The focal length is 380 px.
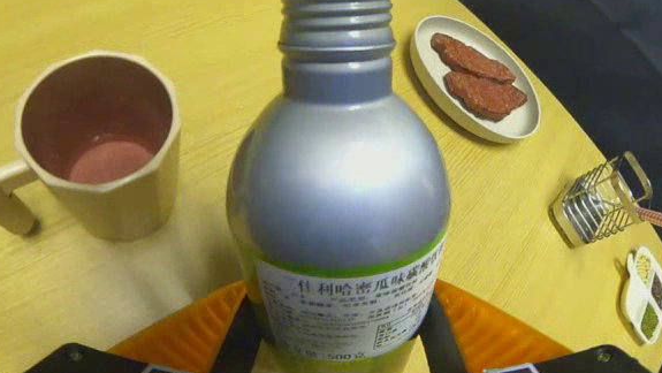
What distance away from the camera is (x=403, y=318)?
0.353ft

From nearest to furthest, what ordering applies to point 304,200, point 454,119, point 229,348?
1. point 304,200
2. point 229,348
3. point 454,119

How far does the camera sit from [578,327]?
1.089 ft

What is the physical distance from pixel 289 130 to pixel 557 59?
686 millimetres

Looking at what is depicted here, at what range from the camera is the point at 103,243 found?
0.23 m

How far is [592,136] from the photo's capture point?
0.59 m

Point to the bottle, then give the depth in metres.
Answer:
(336,193), 0.080 metres

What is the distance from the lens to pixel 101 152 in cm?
22.9

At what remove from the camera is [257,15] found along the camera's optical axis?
0.37 meters

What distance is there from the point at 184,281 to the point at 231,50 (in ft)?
0.82

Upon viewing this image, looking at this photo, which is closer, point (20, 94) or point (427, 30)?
point (20, 94)

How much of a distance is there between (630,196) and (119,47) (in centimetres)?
55.8

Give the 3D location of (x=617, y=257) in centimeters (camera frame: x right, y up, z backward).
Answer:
(39.3, -13.0, -40.8)

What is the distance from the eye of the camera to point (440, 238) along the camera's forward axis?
0.322 ft

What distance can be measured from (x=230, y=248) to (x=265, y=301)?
160 mm

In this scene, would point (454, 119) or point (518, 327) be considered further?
point (454, 119)

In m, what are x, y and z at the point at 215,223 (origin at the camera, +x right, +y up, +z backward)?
(-0.082, -0.032, -0.262)

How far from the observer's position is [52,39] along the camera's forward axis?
0.27m
